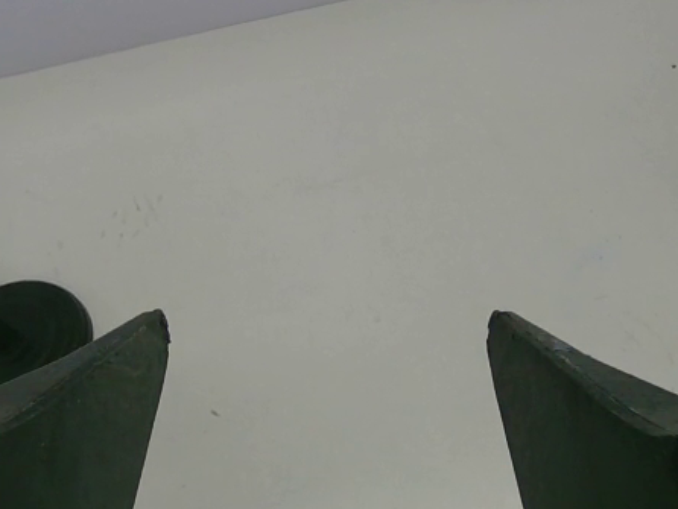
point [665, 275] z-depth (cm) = 46.0
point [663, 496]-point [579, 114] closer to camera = point [663, 496]
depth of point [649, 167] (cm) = 52.2
